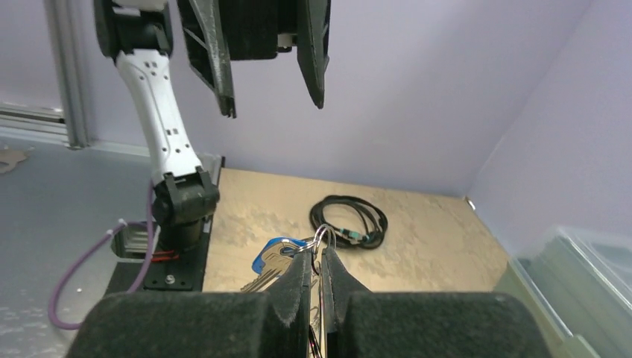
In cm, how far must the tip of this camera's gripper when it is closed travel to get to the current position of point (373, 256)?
55.0

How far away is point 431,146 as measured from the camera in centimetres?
88.5

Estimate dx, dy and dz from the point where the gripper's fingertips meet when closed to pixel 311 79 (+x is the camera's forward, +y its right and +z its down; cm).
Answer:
(3.7, -0.4, -9.4)

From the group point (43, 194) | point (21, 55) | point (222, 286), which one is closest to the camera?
point (222, 286)

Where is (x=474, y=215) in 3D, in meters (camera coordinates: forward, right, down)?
(0.924, 0.438, 0.093)

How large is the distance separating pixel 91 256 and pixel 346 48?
60.8 centimetres

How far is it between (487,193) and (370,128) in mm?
410

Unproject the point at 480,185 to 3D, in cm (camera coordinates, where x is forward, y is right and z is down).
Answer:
(96.3, 47.4, 0.7)

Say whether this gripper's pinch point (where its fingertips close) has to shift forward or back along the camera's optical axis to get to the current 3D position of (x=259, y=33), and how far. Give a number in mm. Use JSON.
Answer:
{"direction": "forward", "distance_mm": 75}

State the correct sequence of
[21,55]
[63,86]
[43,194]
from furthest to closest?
[21,55] → [63,86] → [43,194]

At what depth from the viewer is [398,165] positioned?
903 millimetres

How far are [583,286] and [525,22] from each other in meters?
0.580

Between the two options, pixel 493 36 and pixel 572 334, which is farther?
pixel 493 36

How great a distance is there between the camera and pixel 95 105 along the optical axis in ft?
2.247

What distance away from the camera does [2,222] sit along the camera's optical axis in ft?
1.655

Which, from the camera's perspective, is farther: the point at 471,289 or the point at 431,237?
the point at 431,237

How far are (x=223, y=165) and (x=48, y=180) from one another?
34.1 centimetres

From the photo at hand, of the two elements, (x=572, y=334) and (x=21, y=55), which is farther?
(x=21, y=55)

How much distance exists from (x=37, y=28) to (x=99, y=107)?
0.210 metres

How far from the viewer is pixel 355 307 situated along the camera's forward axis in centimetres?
3.3

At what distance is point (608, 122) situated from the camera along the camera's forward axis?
648mm

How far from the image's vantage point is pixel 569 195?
704mm

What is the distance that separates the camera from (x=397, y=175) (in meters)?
0.923

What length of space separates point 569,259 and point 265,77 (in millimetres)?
651

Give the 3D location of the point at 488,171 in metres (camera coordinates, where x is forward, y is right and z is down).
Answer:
(0.941, 0.488, -0.034)

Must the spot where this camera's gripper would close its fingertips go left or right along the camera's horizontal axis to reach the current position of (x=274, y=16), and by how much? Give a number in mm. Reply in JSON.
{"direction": "left", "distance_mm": 30}

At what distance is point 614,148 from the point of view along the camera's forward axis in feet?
2.074
